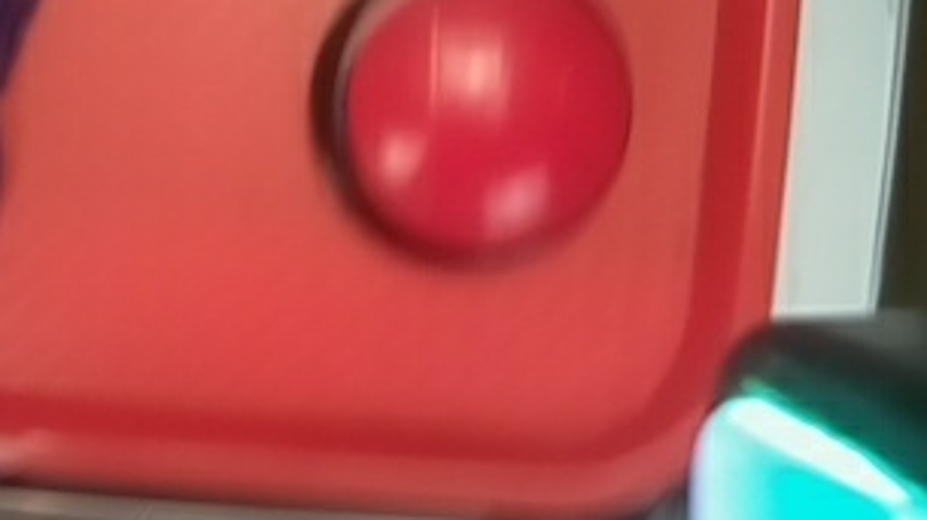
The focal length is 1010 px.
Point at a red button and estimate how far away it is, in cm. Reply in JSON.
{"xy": [484, 101], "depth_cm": 25.1}
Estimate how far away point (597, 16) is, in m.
0.259
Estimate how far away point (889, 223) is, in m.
0.292
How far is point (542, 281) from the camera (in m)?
0.287
